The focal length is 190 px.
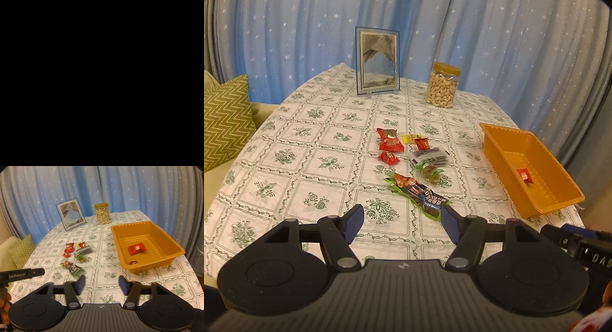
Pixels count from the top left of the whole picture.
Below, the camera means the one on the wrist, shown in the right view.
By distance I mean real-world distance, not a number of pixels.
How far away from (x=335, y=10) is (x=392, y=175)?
31.90 inches

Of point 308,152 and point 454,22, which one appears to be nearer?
point 308,152

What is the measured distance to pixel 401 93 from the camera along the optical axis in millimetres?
643

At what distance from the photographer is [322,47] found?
28.96 inches

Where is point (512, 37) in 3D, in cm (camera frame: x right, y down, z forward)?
(56.5, -64.2, 71.6)

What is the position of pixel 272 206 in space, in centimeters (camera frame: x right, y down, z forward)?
(-20.1, 6.8, 23.6)

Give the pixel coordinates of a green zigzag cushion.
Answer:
[224,120]

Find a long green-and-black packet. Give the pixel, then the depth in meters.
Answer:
(418,194), 0.294 meters

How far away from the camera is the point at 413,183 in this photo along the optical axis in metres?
0.303

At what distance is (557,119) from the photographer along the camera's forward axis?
99.8 cm

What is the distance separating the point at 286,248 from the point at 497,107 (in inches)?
35.40

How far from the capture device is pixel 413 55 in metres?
0.756

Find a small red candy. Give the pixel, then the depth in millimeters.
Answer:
(389, 157), 352 millimeters

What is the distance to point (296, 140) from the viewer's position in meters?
0.361

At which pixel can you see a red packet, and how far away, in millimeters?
[390,141], 378 millimeters

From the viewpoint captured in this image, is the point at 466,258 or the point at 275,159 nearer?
the point at 466,258

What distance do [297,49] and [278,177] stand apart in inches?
31.06

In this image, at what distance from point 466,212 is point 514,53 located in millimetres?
949

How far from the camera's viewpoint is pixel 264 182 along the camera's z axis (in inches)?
10.37

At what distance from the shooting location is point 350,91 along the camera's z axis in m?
0.581

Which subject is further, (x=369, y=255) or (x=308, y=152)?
(x=308, y=152)
